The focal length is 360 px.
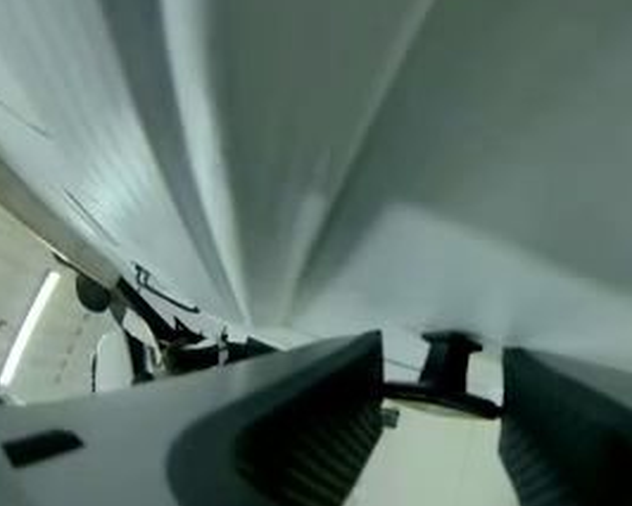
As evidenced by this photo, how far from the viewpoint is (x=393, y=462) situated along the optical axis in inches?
35.98

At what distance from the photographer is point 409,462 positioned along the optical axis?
82.3 centimetres

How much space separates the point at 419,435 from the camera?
82.6cm

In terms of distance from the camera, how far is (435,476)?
687mm

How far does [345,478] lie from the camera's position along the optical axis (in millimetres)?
97

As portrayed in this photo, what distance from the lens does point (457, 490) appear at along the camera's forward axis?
23.69 inches

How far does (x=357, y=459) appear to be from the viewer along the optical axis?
0.336 ft

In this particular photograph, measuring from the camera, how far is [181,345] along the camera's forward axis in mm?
1043
